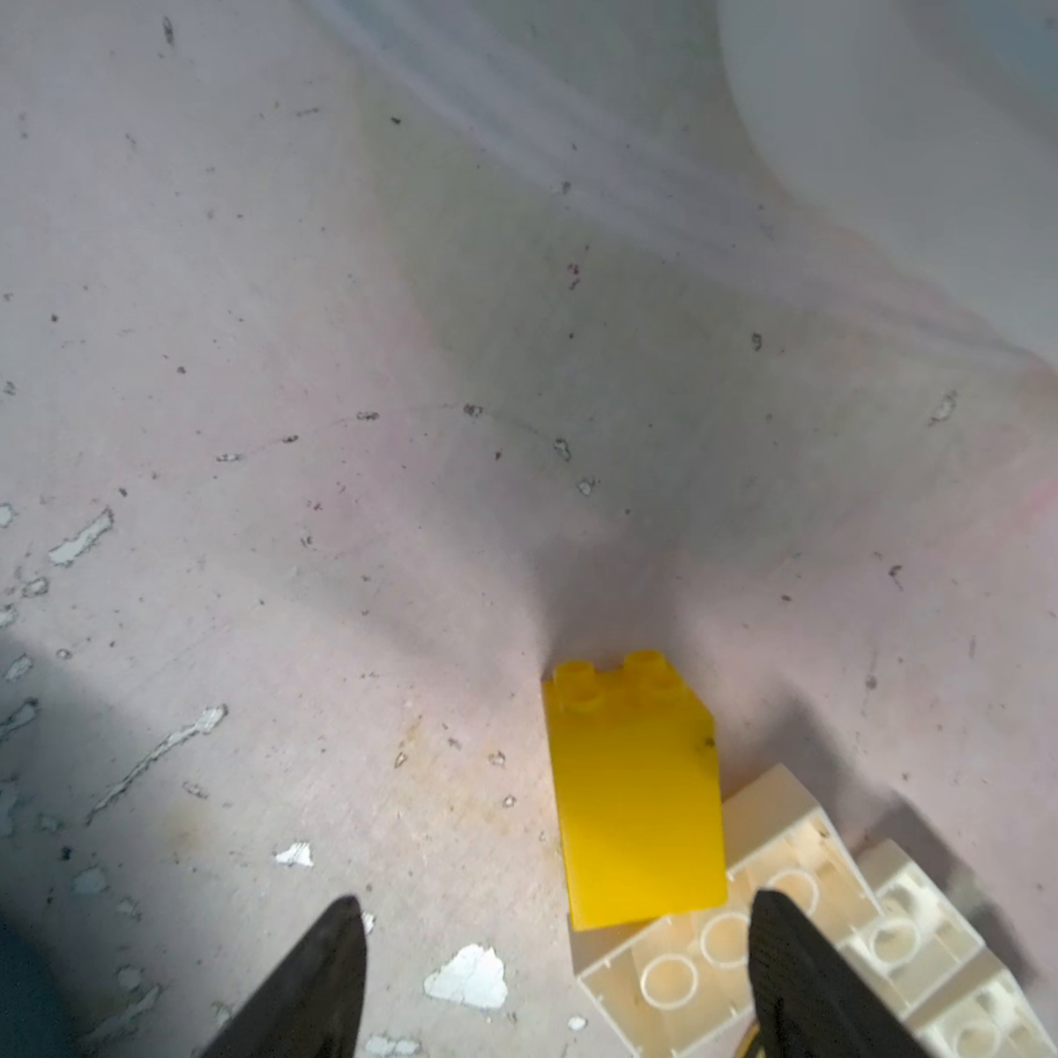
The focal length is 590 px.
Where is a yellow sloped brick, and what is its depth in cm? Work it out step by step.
Location: (633, 796)
Endpoints: (556, 799), (719, 777)
Size in pixels = sqrt((719 - 556)**2 + (799 - 777)**2) = 164 px
Physical size ~ 3.2 cm
Depth = focal length * physical size / size in pixels = 590 * 3.2 / 164 = 11.5 cm
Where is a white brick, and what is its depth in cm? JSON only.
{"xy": [693, 971], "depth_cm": 13.5}
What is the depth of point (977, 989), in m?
0.16
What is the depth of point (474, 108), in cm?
12.0
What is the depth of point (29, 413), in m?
0.12
